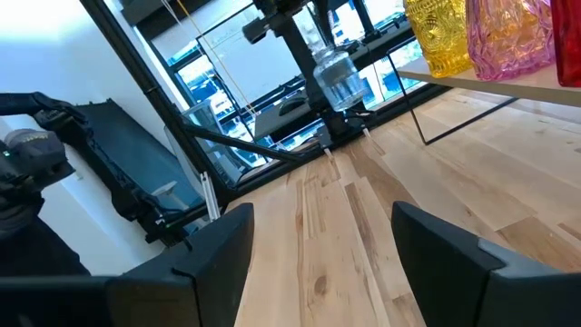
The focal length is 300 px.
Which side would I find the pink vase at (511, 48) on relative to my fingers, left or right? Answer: right
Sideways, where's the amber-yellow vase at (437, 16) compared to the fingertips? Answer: 138 millimeters right
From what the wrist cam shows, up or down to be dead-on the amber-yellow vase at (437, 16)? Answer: up
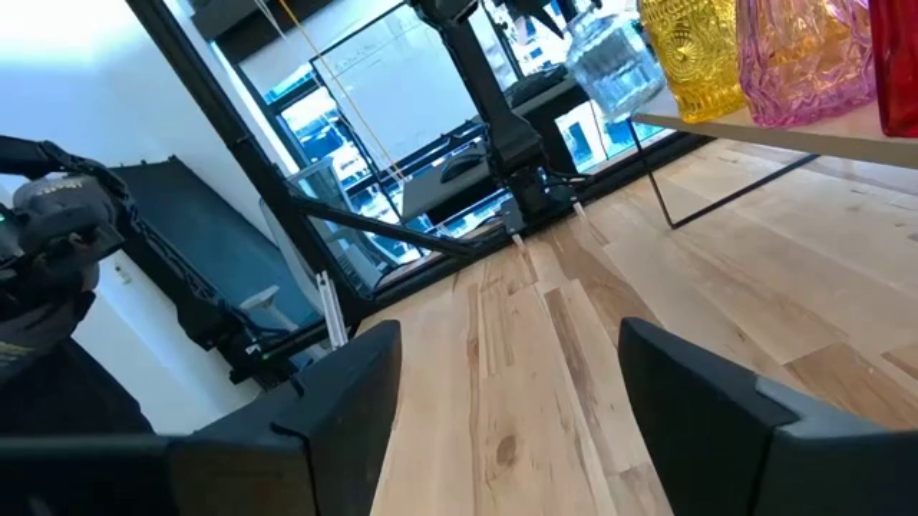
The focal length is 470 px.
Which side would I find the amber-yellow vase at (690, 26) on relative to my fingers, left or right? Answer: right
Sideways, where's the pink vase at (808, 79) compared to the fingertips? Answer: 157 millimeters right
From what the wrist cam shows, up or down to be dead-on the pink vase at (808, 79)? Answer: up
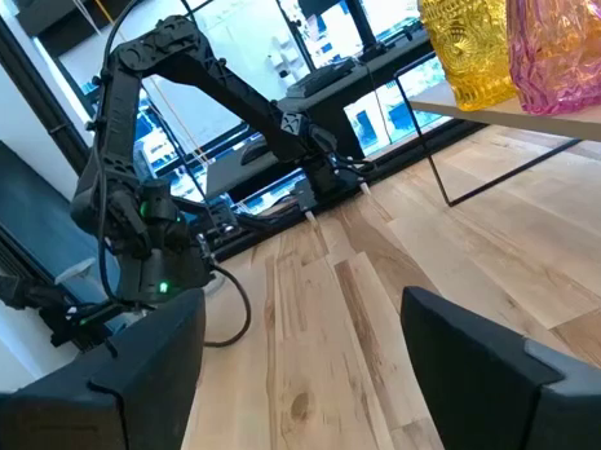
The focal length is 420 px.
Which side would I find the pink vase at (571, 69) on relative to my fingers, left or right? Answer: right
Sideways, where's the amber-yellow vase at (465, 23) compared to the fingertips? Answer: 138 millimeters right
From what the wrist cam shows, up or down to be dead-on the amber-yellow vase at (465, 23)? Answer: up
